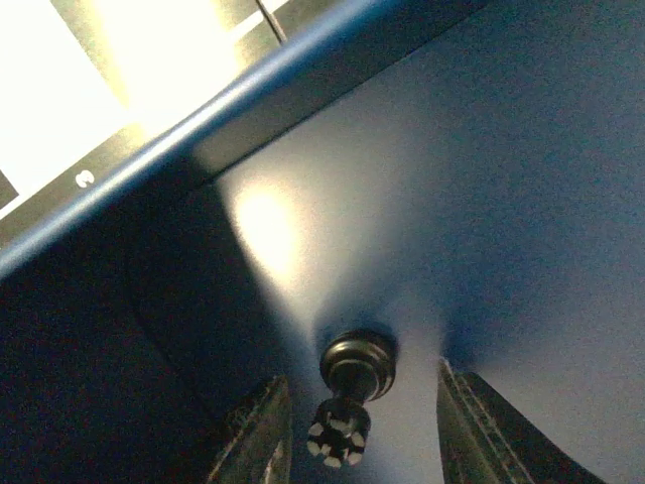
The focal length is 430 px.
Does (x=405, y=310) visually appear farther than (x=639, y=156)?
Yes

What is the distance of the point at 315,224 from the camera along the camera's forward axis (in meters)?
0.096

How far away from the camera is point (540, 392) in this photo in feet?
0.313

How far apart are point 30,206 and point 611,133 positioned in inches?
4.60

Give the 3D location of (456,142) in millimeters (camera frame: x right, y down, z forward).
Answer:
(26, -19, 83)

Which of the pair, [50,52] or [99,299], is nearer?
[50,52]

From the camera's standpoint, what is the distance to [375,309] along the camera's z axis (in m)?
0.099

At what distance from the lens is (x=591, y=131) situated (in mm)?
76

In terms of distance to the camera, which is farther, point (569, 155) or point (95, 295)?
point (95, 295)

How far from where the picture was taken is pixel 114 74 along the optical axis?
0.081 metres

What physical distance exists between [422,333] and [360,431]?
2.9 cm

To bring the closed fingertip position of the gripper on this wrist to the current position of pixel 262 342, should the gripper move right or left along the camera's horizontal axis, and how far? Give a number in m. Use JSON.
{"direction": "left", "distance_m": 0.026}

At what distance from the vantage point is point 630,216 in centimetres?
7.8

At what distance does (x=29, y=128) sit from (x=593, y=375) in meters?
0.128

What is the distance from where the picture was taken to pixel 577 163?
0.256 feet

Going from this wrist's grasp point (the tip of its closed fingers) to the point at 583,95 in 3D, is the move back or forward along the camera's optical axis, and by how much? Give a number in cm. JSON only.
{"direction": "back", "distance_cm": 2.0}

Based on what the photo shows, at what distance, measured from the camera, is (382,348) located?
98 millimetres

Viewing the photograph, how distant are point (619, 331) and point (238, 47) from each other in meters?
0.094

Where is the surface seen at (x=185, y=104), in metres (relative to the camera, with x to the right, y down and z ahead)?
(-0.024, -0.024, 0.079)

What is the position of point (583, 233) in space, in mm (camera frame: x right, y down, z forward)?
(52, -2, 82)

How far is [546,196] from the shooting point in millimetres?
81

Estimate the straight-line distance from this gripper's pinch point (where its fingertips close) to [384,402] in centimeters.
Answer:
1.5

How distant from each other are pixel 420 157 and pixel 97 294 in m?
0.080

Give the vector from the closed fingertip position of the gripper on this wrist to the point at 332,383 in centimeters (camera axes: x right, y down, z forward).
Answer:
(-0.9, -0.4, 0.0)
